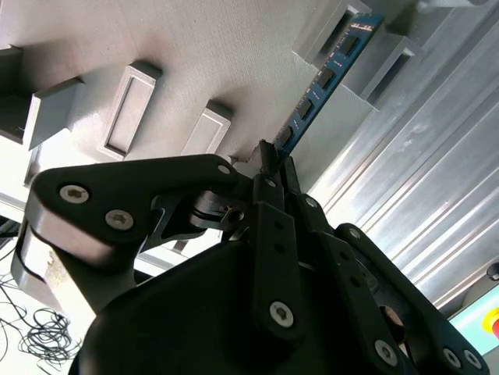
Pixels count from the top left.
- the grey holder block @ (139, 78) long side: 6.0 cm
- camera-to-grey holder block @ (139, 78) distance: 16.9 cm
